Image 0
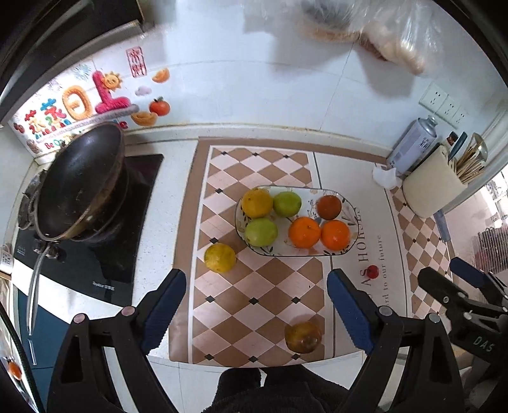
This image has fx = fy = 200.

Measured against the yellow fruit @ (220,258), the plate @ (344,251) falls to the right in the image.
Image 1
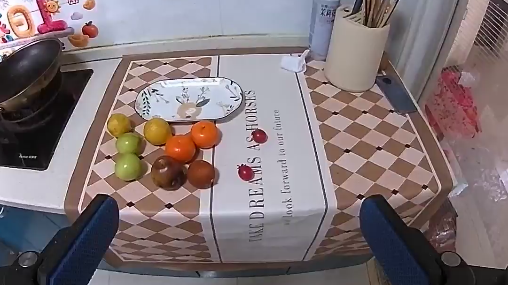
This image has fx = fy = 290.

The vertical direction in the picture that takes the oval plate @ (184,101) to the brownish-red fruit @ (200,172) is down.
